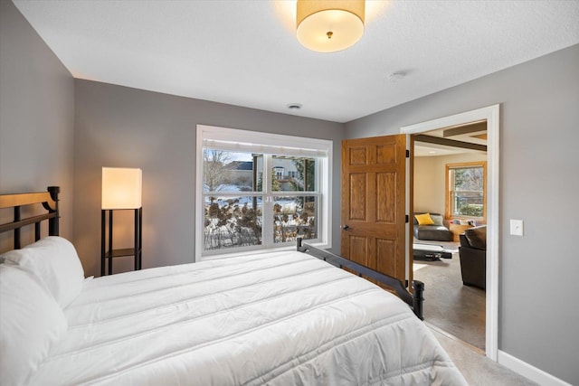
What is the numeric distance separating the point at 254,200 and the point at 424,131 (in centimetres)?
225

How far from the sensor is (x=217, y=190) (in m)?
3.27

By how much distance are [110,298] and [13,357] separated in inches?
27.9

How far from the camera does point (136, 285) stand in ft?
5.43

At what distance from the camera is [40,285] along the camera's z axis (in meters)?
1.15

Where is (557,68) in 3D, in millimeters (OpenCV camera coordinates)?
(1959, -912, 1856)

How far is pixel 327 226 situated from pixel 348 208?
61 cm

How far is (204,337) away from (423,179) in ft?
27.3

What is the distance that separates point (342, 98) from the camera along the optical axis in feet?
9.63

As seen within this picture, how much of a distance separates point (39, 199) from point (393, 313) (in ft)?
7.65

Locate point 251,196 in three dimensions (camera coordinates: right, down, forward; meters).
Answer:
(-0.53, 0.05, 3.49)

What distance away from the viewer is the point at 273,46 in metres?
1.85

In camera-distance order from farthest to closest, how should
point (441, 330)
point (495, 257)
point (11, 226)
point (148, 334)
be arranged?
1. point (441, 330)
2. point (495, 257)
3. point (11, 226)
4. point (148, 334)

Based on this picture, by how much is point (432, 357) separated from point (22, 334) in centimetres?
174

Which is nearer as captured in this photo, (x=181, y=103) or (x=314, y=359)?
(x=314, y=359)

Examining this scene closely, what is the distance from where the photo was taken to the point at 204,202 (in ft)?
10.4

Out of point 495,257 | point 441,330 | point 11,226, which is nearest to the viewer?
point 11,226

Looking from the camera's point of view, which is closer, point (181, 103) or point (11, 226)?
point (11, 226)

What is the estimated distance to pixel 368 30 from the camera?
5.38 feet

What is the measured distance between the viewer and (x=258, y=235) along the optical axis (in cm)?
354

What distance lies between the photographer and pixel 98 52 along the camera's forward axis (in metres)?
1.97

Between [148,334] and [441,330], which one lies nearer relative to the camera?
[148,334]

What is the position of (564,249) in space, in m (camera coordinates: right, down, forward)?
(1.98, 0.41, 1.83)
